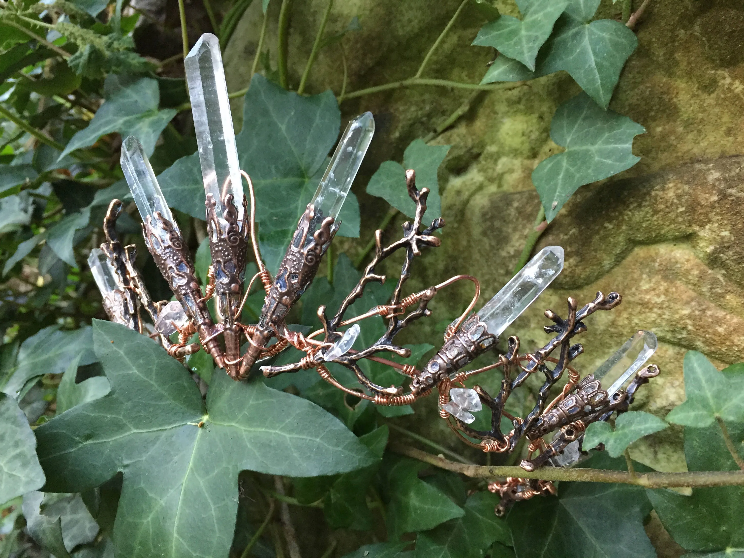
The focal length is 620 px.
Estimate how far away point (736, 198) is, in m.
0.14
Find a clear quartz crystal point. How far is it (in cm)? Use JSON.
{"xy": [213, 122], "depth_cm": 13.7}
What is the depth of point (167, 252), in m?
0.14
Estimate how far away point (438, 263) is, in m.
0.20
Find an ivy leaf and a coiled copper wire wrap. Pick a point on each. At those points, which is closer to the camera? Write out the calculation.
Ivy leaf: at (272, 162), depth ~ 18.2 cm
Coiled copper wire wrap: at (398, 399), depth ~ 13.8 cm
Comparison: 13.8 < 18.2
Closer: coiled copper wire wrap
